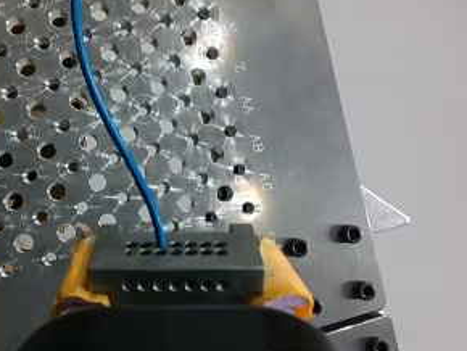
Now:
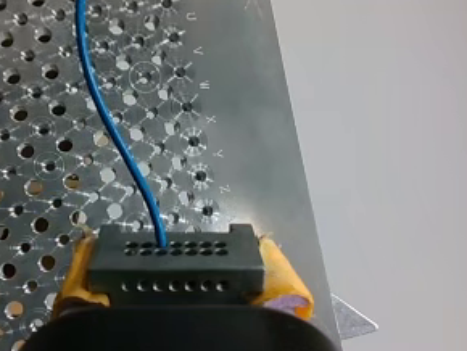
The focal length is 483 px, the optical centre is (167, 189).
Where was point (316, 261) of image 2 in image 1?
[342, 146]
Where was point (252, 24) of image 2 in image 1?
out of view
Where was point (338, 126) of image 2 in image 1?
out of view
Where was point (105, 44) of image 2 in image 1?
out of view
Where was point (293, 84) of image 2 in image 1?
out of view
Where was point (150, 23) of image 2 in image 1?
out of view
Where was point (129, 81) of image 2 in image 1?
out of view
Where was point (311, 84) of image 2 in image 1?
out of view
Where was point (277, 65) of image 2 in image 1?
out of view
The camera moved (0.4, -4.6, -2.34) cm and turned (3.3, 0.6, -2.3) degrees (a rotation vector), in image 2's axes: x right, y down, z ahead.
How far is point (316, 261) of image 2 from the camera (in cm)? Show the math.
Match in image 1: (342, 146)
Lens distortion: small
With the camera's turn undone = (342, 146) rotated by (-3.3, -0.6, 2.3) degrees = (337, 181)
Parallax in y = 181 - 261 = -80 px
Pixels from centre = 181 - 189 = -8 px
Depth = (focal length × move down - pixels from centre × move ahead) / parallax = (483 × (-4.6) - (-8) × (-2.34)) / (-80) = (-2221.8 - 18.72) / (-80) = -2240.52 / (-80) = 28.0 cm
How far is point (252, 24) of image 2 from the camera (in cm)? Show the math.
Match in image 1: out of view, so can't triangulate
Depth ≈ 28.4 cm
